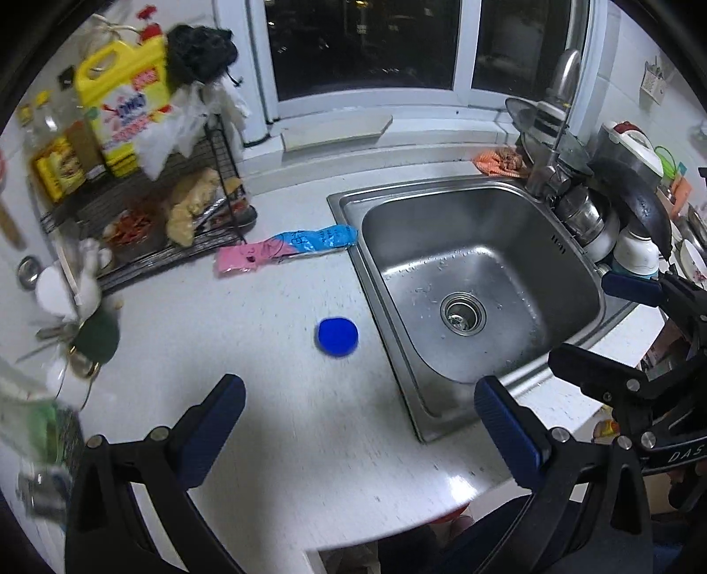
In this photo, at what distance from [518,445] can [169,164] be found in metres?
0.508

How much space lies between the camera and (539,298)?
0.499 metres

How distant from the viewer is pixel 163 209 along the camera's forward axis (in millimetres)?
343

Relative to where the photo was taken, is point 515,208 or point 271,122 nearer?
point 271,122

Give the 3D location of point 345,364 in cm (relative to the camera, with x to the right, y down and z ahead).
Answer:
(-1.3, 7.3, 28.6)

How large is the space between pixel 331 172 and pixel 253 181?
0.146 metres

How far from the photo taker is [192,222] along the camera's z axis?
0.318 metres

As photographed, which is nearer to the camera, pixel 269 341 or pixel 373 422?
pixel 373 422

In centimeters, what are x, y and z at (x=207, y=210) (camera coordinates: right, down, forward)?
(-22.2, -12.8, 34.3)

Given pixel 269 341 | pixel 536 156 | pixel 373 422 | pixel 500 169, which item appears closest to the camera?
pixel 373 422

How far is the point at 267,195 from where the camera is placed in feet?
1.499

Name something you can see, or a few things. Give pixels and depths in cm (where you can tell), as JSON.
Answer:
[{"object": "blue bottle cap", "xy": [338, 336], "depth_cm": 28.6}, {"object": "white bench", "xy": [265, 441], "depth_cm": 23.9}, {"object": "steel sink", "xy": [397, 353], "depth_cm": 28.7}, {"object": "pink-and-blue wrapper", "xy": [287, 247], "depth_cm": 35.1}, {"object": "wire rack", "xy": [145, 229]}]

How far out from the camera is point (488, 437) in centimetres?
23.2

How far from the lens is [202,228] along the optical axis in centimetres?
34.2

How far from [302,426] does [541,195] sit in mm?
613

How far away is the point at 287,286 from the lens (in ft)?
1.128

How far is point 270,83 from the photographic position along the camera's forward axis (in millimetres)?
353

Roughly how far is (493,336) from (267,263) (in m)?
0.448
